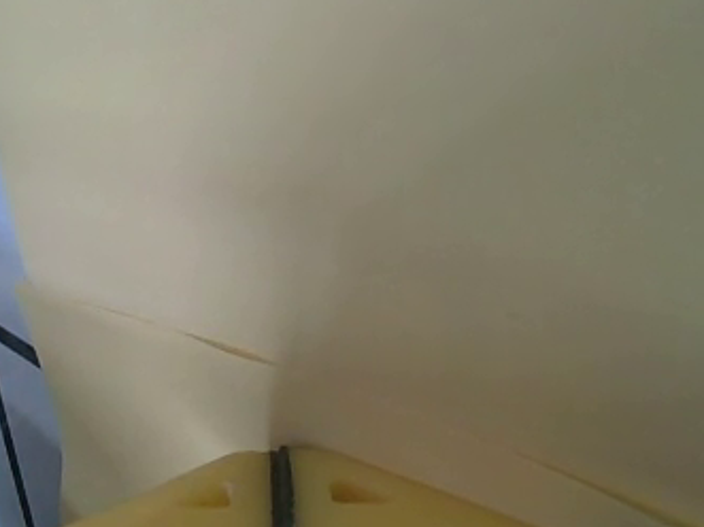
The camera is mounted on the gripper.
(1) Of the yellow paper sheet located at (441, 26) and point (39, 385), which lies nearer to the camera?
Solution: The yellow paper sheet located at (441, 26).
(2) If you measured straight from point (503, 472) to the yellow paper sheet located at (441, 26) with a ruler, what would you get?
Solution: Approx. 3.8 centimetres.
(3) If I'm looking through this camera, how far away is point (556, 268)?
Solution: Approx. 6.3 centimetres.
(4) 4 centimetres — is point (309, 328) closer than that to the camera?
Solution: No.
